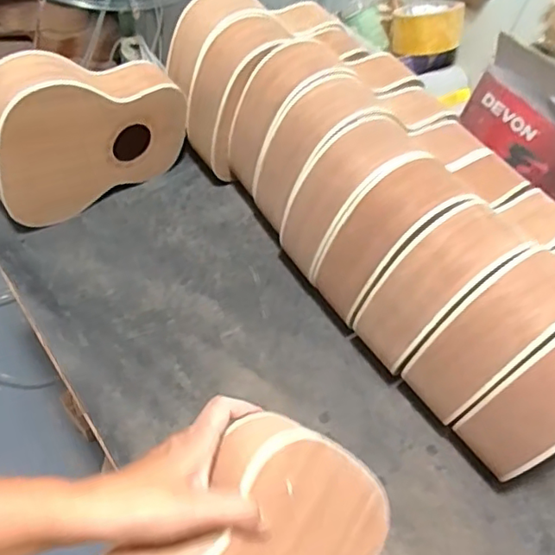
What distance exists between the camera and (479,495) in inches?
24.25

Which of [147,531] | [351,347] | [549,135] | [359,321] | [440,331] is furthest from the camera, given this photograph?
[549,135]

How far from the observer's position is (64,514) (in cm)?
34.5

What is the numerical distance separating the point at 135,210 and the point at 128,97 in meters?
0.16

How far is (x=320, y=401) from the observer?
66.4cm

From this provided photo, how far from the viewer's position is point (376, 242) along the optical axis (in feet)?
1.95

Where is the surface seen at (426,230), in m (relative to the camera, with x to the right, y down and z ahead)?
(0.142, -0.043, 0.570)

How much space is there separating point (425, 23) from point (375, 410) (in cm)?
58.6

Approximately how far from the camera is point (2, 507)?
33.8 cm

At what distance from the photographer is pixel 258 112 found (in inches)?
27.47

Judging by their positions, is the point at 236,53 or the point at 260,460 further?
the point at 236,53

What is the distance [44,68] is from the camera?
24.80 inches

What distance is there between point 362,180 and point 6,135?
1.315 ft

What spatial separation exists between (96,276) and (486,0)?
2.322ft

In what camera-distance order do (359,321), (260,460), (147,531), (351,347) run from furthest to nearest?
(351,347), (359,321), (260,460), (147,531)

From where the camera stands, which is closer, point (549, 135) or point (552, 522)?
point (552, 522)

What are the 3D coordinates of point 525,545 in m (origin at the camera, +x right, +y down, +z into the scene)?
(0.252, 0.277, 0.592)

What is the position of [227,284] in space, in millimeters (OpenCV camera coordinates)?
(-69, 11, 739)

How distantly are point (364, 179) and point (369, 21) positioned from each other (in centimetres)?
45.2

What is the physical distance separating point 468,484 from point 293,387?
0.21 m

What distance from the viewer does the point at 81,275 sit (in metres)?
0.71

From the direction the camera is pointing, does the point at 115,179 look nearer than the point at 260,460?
No

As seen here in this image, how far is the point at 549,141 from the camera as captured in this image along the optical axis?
78.7 cm
